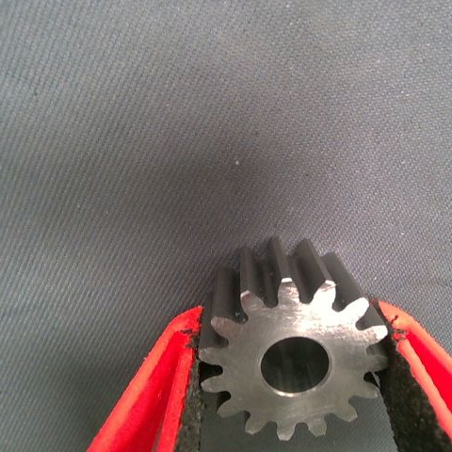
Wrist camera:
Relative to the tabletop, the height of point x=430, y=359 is 3.0 cm.
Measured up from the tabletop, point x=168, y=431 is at 4.1 cm.
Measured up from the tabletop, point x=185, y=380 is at 3.1 cm.
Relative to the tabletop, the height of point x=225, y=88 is 0.0 cm.
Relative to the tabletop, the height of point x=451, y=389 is 3.7 cm.
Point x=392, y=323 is 1.9 cm above the tabletop.
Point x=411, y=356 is 3.0 cm above the tabletop.
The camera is 8.9 cm above the tabletop.
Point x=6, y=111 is 0.0 cm above the tabletop.
